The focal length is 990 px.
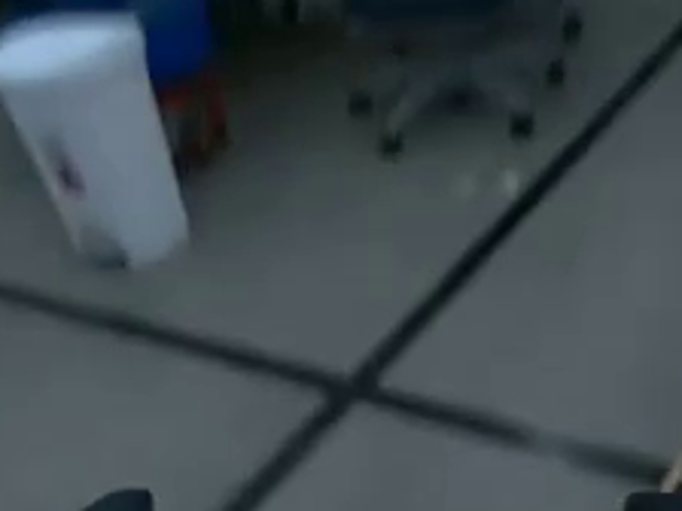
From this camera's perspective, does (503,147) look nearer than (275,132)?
Yes

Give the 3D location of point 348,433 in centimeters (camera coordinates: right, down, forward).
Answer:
(1.4, 36.2, 197.5)

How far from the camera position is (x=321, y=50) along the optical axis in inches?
152.45

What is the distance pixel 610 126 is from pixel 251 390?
1354 millimetres

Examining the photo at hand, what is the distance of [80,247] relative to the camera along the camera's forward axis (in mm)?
2846

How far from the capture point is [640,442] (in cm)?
179.7

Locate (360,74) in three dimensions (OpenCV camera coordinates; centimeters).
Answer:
(6.5, -63.1, 358.2)

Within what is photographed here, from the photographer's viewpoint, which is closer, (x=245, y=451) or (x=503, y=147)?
(x=245, y=451)

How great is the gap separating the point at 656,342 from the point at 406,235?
2.516ft

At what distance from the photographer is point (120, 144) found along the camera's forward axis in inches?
102.19

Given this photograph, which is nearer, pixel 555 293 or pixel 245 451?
pixel 245 451

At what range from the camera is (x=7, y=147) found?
373.7 centimetres

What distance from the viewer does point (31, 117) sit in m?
2.562

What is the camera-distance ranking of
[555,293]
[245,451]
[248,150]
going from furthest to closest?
[248,150] → [555,293] → [245,451]

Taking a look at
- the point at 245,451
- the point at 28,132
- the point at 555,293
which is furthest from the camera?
the point at 28,132

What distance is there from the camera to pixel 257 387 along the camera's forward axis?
7.104ft

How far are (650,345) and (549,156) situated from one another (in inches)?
34.66

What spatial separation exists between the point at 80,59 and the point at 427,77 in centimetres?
116.2

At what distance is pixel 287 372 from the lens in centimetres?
219.3

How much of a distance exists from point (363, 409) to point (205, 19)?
1.505 meters

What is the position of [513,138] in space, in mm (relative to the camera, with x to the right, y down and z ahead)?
(493, -332, 2927)

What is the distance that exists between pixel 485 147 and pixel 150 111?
95.7 centimetres

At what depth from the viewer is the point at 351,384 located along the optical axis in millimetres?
2114
